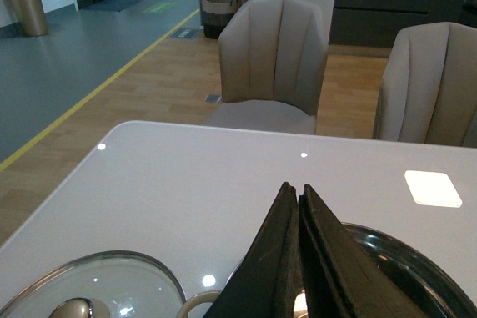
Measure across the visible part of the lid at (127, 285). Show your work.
Physical span ≈ 19.1 cm
Opposite edges: (31, 285), (179, 285)
Span in the image = 179 - 31 = 148 px
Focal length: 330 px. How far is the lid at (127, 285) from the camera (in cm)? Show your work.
Distance = focal length · physical span / span in the image = 330 · 19.1 / 148 = 42.6 cm
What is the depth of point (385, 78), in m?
1.071
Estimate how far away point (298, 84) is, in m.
1.432
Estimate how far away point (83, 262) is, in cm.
46.6
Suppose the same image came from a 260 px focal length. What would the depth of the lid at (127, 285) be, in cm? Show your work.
Distance = focal length · physical span / span in the image = 260 · 19.1 / 148 = 33.6 cm
